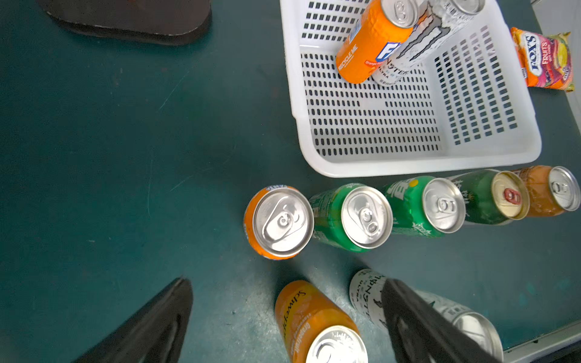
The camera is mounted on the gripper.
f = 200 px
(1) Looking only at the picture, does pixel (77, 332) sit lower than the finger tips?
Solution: yes
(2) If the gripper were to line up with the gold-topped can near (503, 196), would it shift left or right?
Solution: right
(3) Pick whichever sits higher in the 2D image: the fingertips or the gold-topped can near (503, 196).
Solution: the gold-topped can near (503, 196)
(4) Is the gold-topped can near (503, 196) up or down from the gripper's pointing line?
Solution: down
